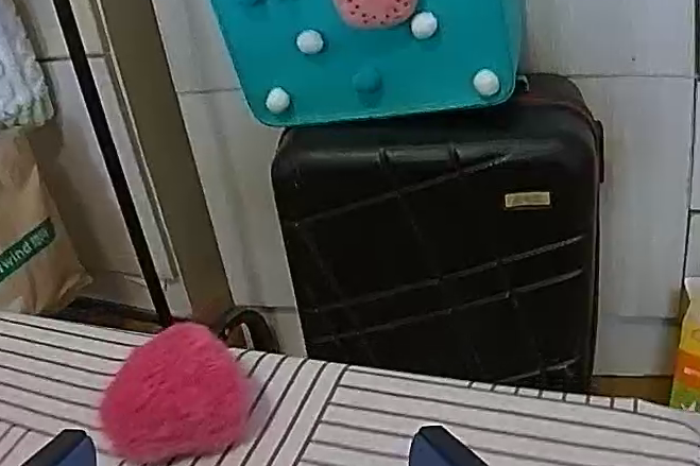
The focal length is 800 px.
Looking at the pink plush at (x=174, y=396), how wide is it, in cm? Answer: Best guess: 6.0 cm.
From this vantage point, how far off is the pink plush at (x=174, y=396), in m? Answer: 0.300 m or so.
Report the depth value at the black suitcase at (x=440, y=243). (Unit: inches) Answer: Its depth is about 32.3 in.
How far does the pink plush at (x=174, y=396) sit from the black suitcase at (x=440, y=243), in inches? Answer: Around 22.6 in, point to point.
